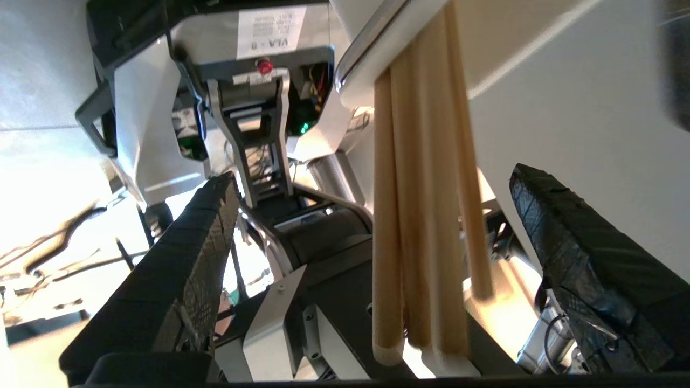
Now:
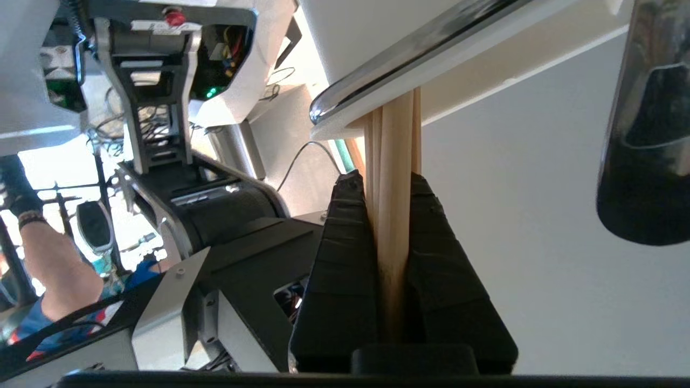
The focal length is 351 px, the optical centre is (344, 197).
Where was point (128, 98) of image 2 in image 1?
[236, 143]
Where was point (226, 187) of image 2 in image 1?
[322, 211]
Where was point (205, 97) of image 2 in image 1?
[299, 133]
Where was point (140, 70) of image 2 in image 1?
[244, 117]
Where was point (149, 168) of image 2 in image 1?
[257, 202]
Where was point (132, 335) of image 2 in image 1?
[243, 345]
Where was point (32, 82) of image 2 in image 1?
[168, 142]
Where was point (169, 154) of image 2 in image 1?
[273, 188]
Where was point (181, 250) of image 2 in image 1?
[283, 270]
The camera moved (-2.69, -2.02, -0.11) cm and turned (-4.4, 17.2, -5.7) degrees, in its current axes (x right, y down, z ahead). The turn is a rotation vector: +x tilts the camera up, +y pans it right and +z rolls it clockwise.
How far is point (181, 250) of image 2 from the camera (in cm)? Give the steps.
Same point in image 1: (283, 270)
Lens distortion: small
Corrected for the turn = (283, 270) rotated by (4.4, -17.2, 5.7) degrees = (160, 236)
Shift in x = 160 - 181 = -21 px
Pixels from centre = 160 - 344 = -184 px
Depth = (focal length · move right - pixels from centre · move ahead) / shift = (351 · (-2.69) - (-184) · (-0.11)) / (-21) = (-944.19 - 20.24) / (-21) = -964.43 / (-21) = 45.9 cm
